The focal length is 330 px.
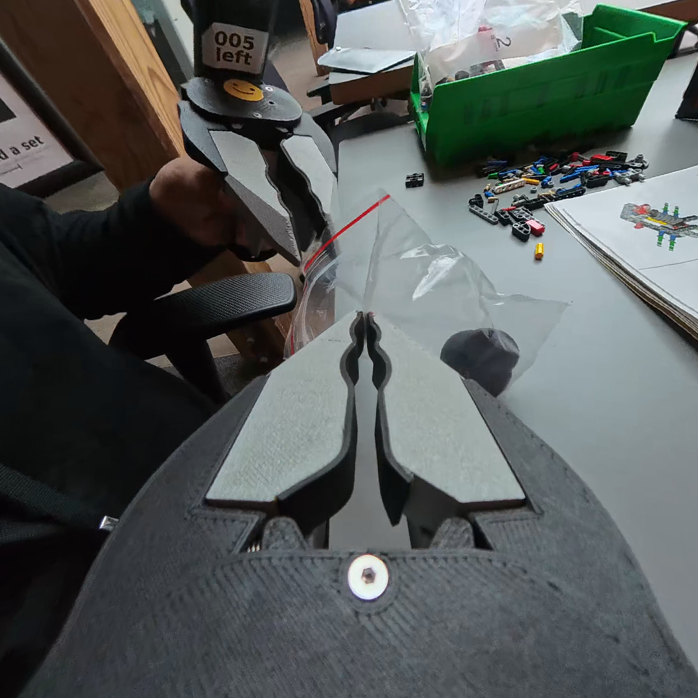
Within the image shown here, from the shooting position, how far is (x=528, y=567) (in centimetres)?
5.0

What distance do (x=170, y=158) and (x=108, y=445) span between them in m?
0.737

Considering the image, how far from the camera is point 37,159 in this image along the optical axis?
1.655ft

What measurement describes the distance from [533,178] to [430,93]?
8.74 inches

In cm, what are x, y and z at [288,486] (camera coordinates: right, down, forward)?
(-1.2, 2.7, 6.7)

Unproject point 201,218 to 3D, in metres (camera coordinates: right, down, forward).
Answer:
(-0.122, -0.109, 0.288)

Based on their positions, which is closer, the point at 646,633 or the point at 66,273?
the point at 646,633

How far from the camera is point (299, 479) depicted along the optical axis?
2.71 inches

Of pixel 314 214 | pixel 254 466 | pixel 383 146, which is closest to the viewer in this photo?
pixel 254 466

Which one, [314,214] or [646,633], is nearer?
[646,633]

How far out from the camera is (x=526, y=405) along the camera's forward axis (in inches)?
9.11

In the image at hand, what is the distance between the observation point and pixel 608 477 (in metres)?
0.191

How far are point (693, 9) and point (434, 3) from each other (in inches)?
17.46

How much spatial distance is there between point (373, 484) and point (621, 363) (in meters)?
0.199

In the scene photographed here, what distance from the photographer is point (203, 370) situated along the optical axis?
1.609 ft

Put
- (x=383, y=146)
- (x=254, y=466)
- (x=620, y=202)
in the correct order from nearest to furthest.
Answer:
(x=254, y=466) → (x=620, y=202) → (x=383, y=146)

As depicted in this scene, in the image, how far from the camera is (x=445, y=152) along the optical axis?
46.6 centimetres

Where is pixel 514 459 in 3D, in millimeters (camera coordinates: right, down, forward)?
(36, 24, 71)

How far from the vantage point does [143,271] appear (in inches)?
14.35

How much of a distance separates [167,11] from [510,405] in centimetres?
500.2

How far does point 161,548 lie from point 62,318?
0.874 ft

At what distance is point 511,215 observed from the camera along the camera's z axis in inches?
14.42

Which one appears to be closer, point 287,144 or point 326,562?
point 326,562
